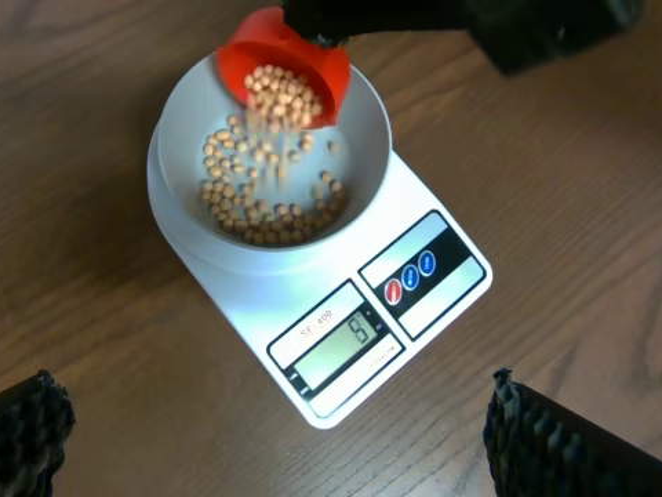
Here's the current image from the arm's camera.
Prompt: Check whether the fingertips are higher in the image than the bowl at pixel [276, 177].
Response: no

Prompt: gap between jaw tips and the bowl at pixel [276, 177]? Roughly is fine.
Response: 188 millimeters

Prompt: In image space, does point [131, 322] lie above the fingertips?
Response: yes

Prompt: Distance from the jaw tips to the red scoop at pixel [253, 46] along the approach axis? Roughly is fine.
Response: 149 millimeters

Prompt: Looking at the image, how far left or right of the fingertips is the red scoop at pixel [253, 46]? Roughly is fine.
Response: left: 13 millimeters

